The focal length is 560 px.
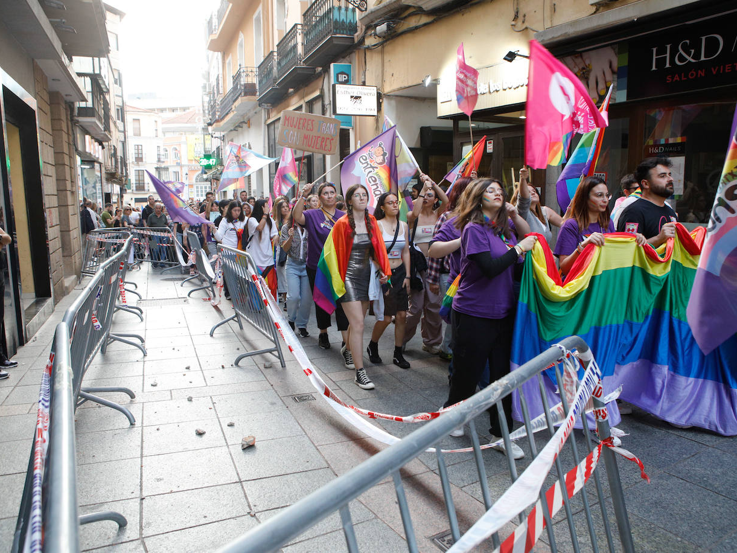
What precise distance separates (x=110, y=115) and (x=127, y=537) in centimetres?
2899

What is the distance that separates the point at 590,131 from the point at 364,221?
228cm

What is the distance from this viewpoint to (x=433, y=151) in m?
13.8

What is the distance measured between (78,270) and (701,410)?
1268 centimetres

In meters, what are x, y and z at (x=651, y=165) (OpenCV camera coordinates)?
(2.26, -0.89, 4.51)

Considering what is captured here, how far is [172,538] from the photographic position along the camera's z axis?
2.78 m

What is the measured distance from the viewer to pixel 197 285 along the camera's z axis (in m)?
11.7

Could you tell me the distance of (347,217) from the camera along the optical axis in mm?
5323

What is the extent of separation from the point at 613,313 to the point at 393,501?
7.01ft

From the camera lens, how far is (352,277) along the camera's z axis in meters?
5.24

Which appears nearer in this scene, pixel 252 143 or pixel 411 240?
pixel 411 240

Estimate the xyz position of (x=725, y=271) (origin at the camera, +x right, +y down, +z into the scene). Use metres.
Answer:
(1.23, -0.02, 1.95)

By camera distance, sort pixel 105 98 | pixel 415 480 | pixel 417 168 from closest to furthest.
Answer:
pixel 415 480 < pixel 417 168 < pixel 105 98

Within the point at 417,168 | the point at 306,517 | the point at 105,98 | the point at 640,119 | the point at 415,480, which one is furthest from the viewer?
the point at 105,98

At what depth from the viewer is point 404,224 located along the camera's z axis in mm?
5831

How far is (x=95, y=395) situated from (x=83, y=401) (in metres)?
0.11

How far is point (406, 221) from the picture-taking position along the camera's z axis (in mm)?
6942

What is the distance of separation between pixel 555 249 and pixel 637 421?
1475 mm

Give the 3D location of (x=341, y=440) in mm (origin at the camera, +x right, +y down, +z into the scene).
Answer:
(-193, 1160, 3973)

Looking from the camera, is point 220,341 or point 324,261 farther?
point 220,341

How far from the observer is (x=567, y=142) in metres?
5.19

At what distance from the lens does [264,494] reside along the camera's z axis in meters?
3.22

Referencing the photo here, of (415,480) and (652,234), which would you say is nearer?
(415,480)
